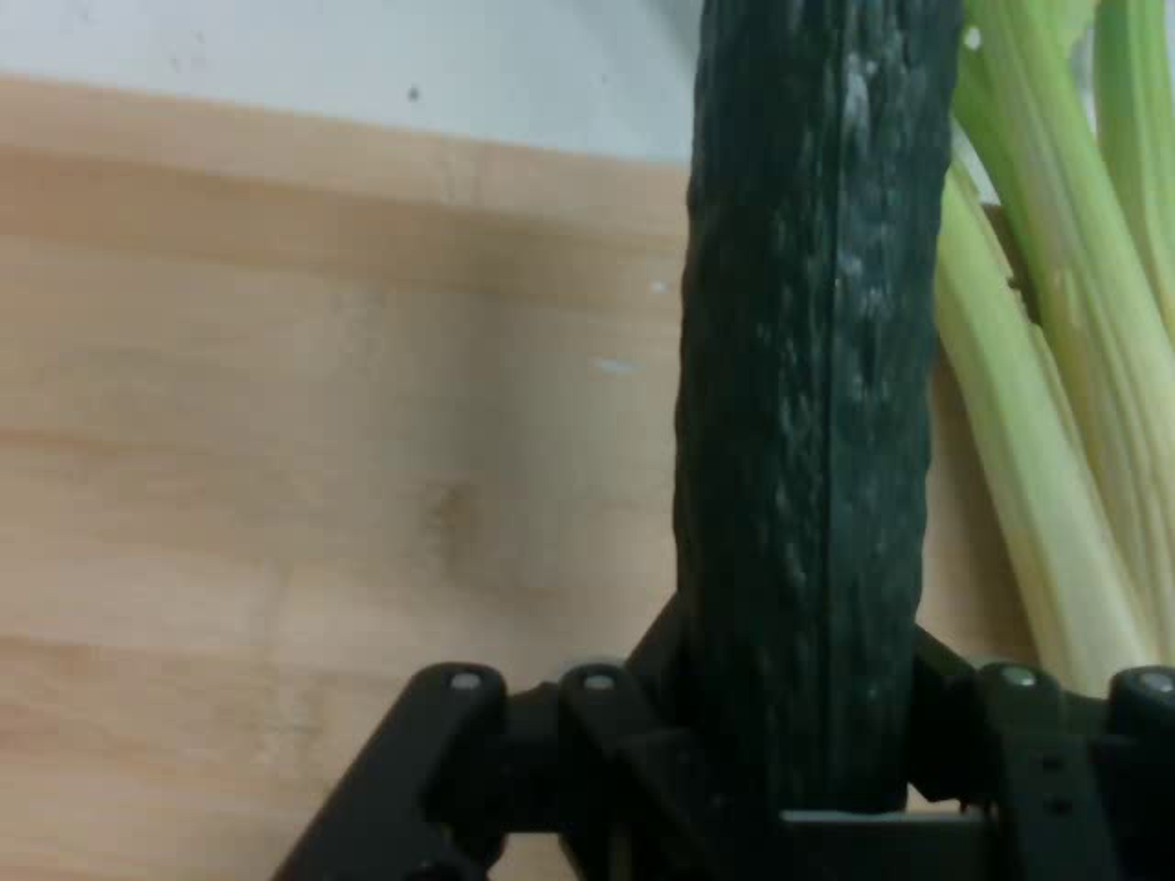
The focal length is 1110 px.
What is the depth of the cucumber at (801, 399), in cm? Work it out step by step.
Actual span ~ 3.0 cm
Edge pixels: (679, 391), (926, 409)
Apparent span = sqrt((926 - 679)**2 + (409 - 391)**2) = 248 px
Distance = focal length * actual span / apparent span = 1110 * 3.0 / 248 = 13.4 cm
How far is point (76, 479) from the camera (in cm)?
26.3
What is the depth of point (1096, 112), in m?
0.276
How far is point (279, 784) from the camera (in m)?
0.252
